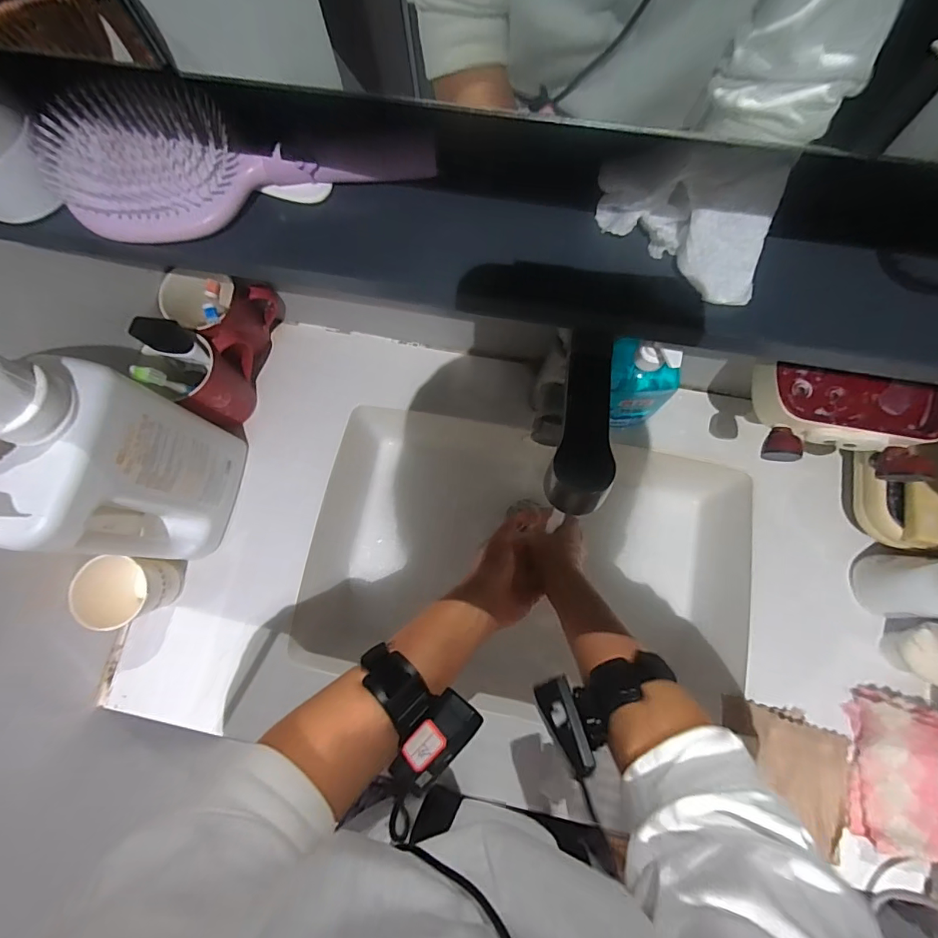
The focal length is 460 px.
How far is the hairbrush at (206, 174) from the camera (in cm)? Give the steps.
Opposite edges: (37, 159), (435, 159)
Physical span across the line of sight: about 23.3 cm
Apparent span = 435 - 37 = 398 px
Depth = focal length * physical span / apparent span = 460 * 23.3 / 398 = 26.9 cm
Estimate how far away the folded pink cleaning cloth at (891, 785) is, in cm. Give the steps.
Opposite edges: (890, 690), (888, 855)
Physical span across the line of sight: about 17.0 cm
Apparent span = sqrt((890 - 888)^2 + (855 - 690)^2) = 165 px
Depth = focal length * physical span / apparent span = 460 * 17.0 / 165 = 47.4 cm
